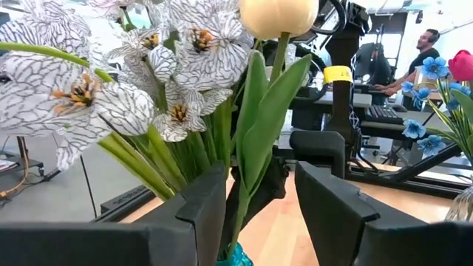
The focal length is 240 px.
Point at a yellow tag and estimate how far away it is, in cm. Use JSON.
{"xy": [337, 73], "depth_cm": 52.5}
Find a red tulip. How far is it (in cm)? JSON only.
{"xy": [460, 63], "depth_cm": 33.4}
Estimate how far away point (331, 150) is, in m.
0.169
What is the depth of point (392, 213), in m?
0.063
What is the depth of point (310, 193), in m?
0.089
